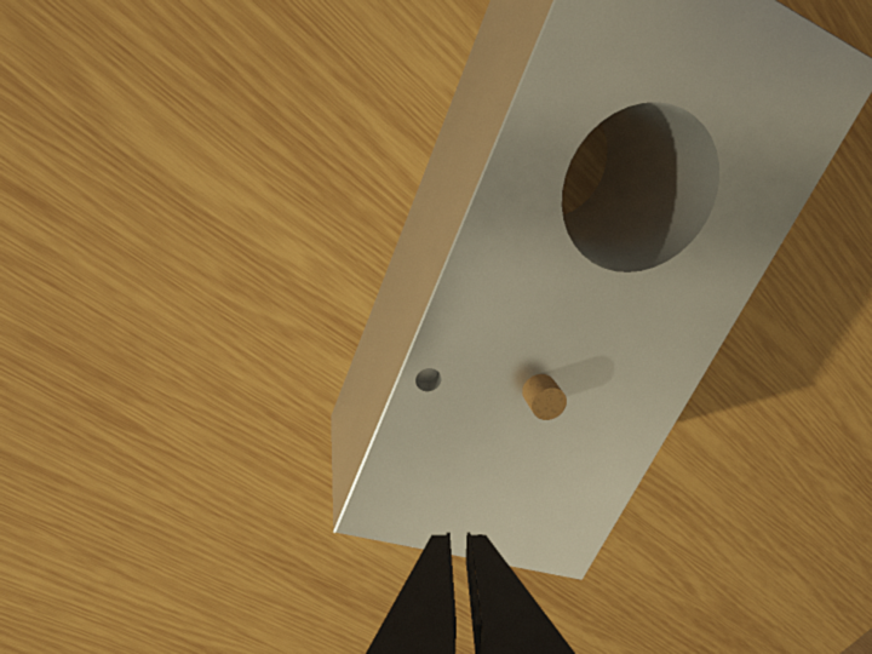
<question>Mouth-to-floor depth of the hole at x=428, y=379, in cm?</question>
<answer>0.6</answer>
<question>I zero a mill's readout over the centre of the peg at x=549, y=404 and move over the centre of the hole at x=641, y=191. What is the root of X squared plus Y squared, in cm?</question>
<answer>6.9</answer>
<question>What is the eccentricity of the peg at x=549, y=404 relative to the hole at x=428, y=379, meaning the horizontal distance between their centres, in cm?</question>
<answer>3.7</answer>
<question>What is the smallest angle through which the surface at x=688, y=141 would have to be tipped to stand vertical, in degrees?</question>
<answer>0</answer>
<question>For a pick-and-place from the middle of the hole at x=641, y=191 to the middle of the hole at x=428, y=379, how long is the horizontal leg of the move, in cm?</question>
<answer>8.5</answer>
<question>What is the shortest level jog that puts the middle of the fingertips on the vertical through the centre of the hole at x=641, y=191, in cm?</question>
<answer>9.8</answer>
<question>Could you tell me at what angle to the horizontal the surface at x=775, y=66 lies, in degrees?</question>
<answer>0</answer>
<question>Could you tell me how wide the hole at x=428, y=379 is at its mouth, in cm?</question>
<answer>0.8</answer>
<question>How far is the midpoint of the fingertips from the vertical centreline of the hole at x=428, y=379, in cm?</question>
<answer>1.6</answer>
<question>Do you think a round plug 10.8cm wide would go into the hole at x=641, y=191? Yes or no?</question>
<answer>no</answer>
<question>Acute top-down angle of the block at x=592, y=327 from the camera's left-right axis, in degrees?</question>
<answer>68</answer>
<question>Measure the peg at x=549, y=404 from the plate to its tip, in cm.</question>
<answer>1.0</answer>
